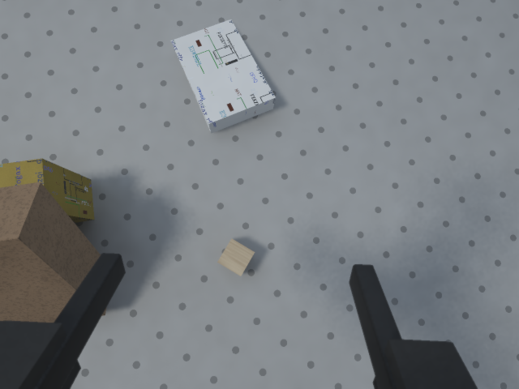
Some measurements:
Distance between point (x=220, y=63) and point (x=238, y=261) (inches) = 7.9
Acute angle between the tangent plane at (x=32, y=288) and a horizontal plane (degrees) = 58
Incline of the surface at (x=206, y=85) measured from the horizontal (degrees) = 13
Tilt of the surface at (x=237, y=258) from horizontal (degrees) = 0
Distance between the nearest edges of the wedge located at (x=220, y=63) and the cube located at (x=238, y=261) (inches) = 4.3
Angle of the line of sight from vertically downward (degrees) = 10
